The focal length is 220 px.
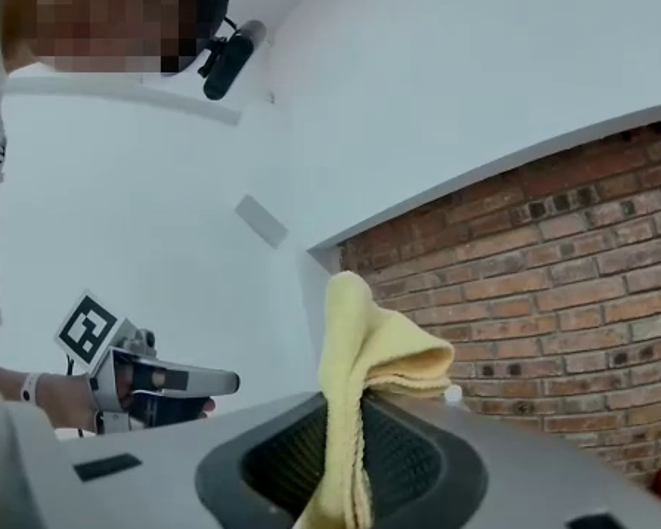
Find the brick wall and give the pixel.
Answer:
[604, 277]

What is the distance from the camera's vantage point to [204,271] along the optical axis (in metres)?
0.756

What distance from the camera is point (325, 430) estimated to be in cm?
8.9

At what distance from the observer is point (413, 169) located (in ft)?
1.832

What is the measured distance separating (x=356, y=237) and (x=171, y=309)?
0.721 meters

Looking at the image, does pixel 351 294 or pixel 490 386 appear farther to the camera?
pixel 490 386

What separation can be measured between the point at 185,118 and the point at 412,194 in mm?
1037

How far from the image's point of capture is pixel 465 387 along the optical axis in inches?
21.96

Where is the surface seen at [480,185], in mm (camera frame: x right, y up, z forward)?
(427, 235, 554)

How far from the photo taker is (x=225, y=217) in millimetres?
863

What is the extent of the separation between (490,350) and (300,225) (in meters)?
0.798

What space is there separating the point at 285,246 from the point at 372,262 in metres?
0.351

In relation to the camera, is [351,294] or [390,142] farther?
[390,142]

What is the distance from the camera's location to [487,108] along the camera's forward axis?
0.409 metres

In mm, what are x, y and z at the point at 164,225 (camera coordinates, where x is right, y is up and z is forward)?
(-591, 146, 701)

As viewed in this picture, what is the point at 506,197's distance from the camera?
502mm

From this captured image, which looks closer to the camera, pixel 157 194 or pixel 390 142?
pixel 390 142

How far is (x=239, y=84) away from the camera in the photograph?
3.293 feet
